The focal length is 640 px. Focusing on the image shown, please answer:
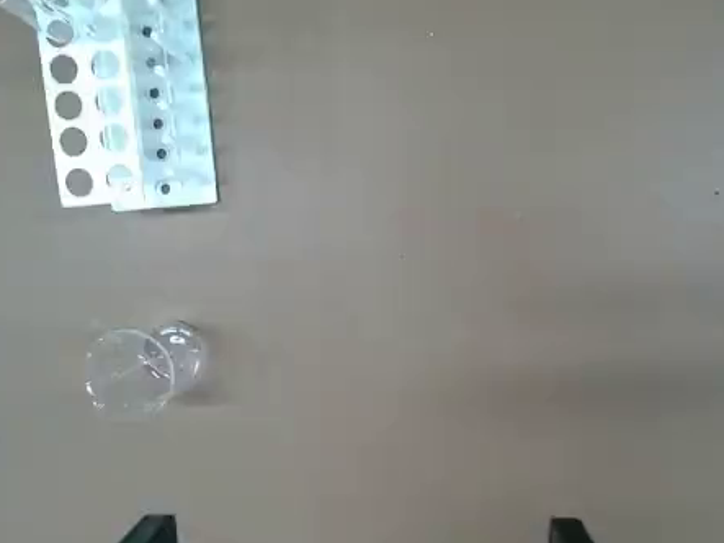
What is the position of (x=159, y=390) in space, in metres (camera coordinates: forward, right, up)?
(0.632, -0.199, -0.118)

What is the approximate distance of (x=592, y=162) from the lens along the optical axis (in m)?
0.588

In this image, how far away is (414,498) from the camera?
617 millimetres

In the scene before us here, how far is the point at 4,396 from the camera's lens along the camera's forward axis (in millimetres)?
655

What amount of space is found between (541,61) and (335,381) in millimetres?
358

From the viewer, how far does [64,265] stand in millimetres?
643

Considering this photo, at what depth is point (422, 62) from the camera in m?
0.600

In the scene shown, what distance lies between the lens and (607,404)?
1.952 feet

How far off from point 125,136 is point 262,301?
19.1 centimetres

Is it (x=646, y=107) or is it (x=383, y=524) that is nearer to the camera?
(x=646, y=107)

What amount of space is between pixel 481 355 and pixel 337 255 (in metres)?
0.169

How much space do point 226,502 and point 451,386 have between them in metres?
0.258

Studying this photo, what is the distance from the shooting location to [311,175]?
2.016ft

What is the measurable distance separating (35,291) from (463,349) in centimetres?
42.7

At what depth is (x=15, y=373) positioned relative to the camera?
65.2cm

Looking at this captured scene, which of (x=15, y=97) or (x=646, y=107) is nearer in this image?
(x=646, y=107)

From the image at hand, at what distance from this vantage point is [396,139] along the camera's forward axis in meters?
0.605

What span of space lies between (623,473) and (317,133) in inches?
17.45

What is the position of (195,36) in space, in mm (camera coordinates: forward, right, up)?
(614, -153, 216)

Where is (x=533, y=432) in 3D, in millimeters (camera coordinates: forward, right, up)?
(603, 168, -158)
